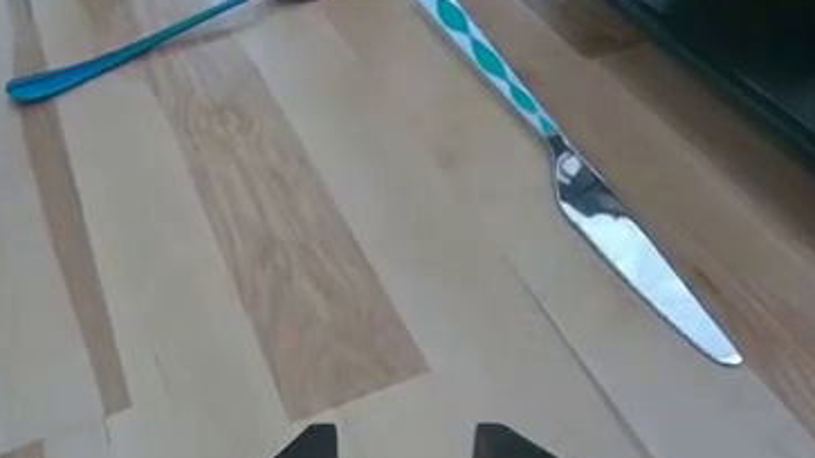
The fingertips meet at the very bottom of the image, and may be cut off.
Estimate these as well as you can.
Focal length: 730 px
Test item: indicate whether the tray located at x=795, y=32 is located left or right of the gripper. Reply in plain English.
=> The lateral correction needed for the tray located at x=795, y=32 is to the right.
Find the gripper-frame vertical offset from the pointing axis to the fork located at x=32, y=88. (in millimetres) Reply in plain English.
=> In the gripper's frame, the vertical correction needed to align with the fork located at x=32, y=88 is 41 mm up.
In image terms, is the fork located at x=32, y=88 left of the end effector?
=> Yes
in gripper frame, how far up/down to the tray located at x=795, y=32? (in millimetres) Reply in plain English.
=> The gripper's vertical error to the tray located at x=795, y=32, expressed in its own frame, is 65 mm up.
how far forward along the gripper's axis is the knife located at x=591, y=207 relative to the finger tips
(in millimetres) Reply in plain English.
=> The remaining forward travel before the fingers are even with the knife located at x=591, y=207 is 160 mm.
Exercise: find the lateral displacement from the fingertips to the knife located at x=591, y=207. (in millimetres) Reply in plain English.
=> Measured sideways from the fingers, the position of the knife located at x=591, y=207 is 79 mm to the right.
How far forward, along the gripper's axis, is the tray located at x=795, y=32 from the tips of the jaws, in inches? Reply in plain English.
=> The approach depth from the fingertips to the tray located at x=795, y=32 is about 9.2 in.
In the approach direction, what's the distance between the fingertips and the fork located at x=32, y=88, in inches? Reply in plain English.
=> Counting only the direction the gripper points, the fork located at x=32, y=88 is ahead of the jaw tips by 9.8 in.
